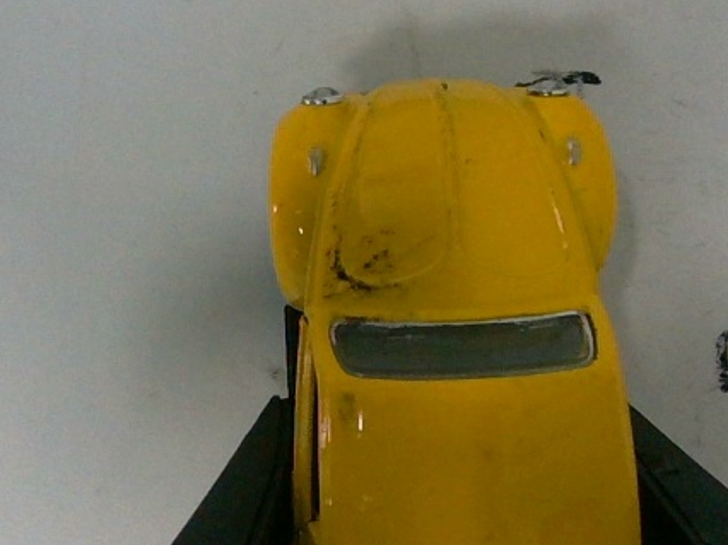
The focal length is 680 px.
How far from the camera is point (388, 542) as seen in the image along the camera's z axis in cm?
7.3

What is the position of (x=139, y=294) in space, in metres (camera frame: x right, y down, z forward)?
(-0.037, 0.004, 0.111)

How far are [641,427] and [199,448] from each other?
67mm

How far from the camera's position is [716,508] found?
7.3 cm

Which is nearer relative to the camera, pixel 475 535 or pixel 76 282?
pixel 475 535

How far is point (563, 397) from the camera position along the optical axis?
7.7 centimetres

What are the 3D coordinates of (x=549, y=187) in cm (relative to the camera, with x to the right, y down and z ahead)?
(2.3, -1.1, 8.6)

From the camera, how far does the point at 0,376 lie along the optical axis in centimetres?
11.1

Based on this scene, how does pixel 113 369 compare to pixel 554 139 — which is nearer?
pixel 554 139

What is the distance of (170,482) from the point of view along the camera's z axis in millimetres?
110

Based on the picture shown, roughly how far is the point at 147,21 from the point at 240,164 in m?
0.03

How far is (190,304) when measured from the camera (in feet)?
0.36

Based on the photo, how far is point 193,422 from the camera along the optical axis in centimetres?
11.0

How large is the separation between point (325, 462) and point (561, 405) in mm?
27

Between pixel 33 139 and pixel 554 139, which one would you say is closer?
pixel 554 139

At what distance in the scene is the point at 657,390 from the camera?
0.370 feet

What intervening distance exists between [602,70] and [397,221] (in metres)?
0.06

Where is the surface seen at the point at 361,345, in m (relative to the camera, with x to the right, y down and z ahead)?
(0.000, 0.008, 0.079)

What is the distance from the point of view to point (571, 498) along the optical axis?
75 mm

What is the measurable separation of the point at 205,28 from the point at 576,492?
0.09 m

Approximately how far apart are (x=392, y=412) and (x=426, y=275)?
0.056 feet
